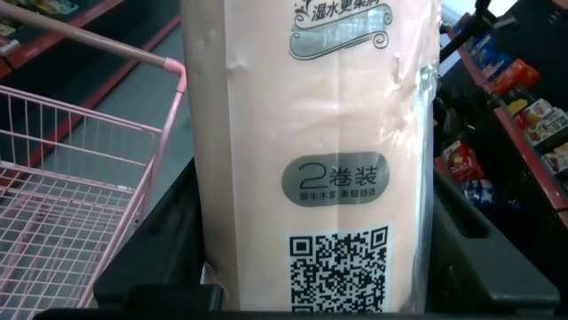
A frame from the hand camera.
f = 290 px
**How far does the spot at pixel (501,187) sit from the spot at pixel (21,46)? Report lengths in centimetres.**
187.9 cm

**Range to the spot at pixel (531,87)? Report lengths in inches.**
46.1 in

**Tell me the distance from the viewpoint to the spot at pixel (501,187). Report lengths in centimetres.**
119.7 cm

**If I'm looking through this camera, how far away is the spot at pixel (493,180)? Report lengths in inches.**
48.5 in

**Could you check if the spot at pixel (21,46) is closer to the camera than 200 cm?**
Yes

